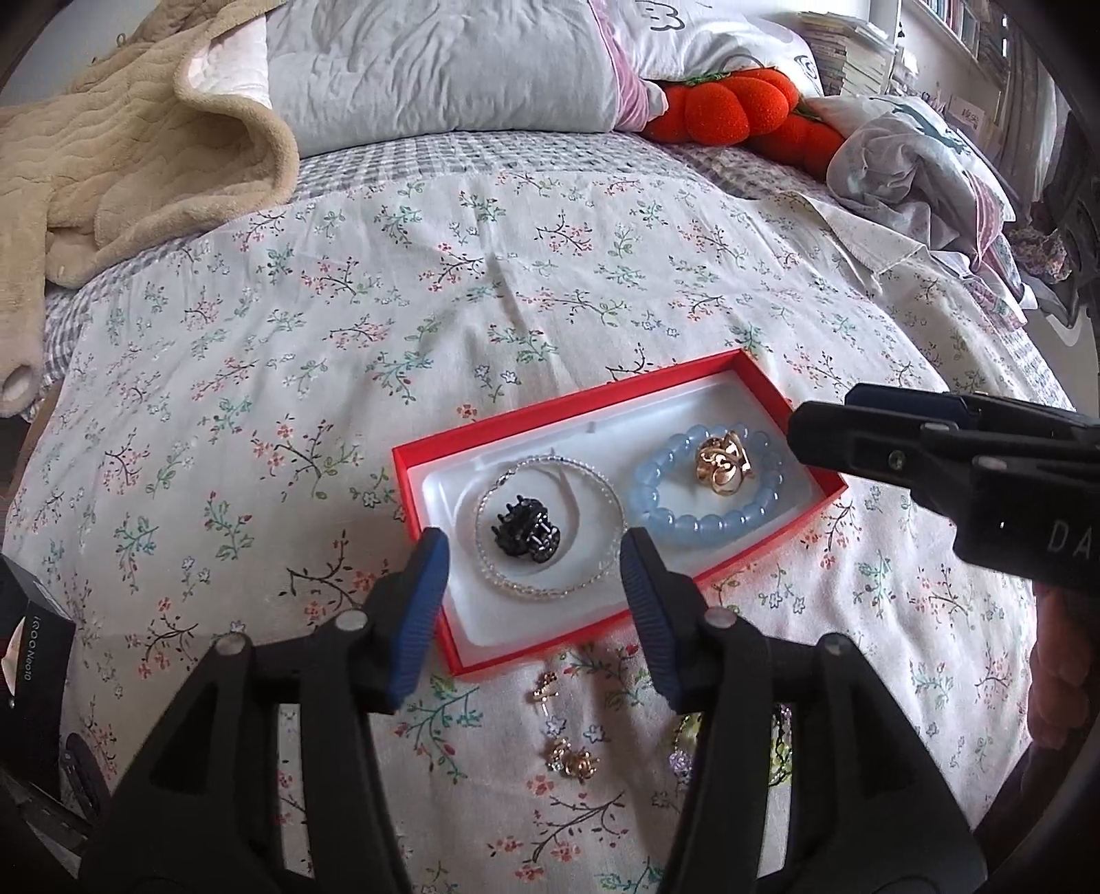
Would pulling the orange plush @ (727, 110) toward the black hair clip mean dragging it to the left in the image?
Yes
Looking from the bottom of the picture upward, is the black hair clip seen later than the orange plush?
No
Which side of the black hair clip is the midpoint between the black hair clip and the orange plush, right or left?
Right
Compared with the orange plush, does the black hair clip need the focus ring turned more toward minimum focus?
Yes
